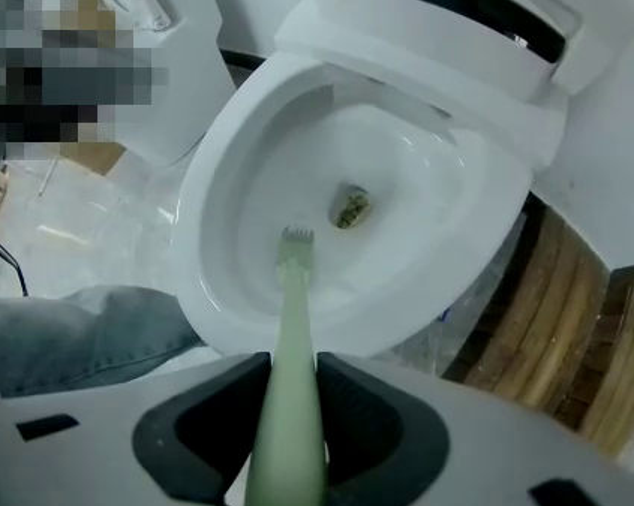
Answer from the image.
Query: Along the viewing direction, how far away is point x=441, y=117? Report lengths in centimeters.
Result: roughly 27.4 centimeters
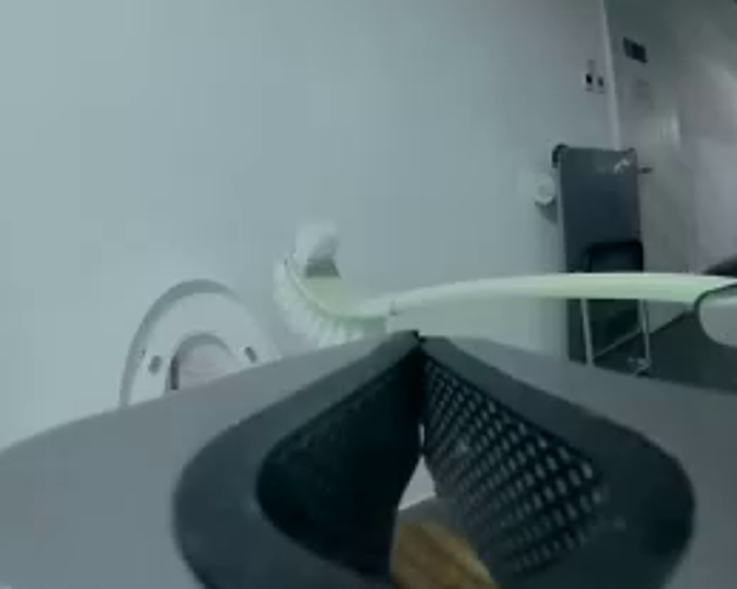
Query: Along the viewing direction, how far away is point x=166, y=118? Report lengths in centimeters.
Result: roughly 103.7 centimeters
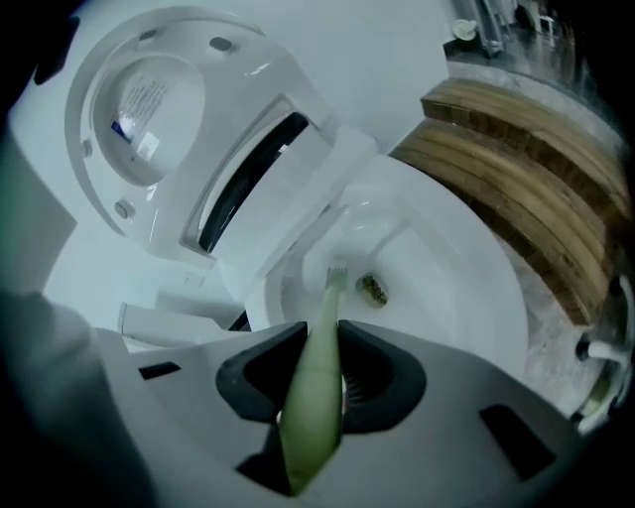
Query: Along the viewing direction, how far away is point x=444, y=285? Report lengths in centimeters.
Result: roughly 20.6 centimeters
